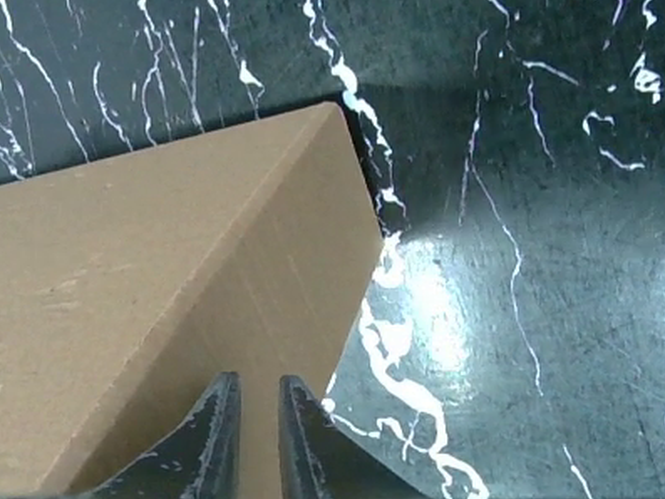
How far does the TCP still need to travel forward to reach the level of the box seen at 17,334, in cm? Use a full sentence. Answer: The fingertips would draw even with the box seen at 17,334 after a forward move of 1.4 centimeters.
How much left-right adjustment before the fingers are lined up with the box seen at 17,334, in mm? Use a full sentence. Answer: For the fingers to line up with the box seen at 17,334, the hand should shift 58 millimeters to the left.
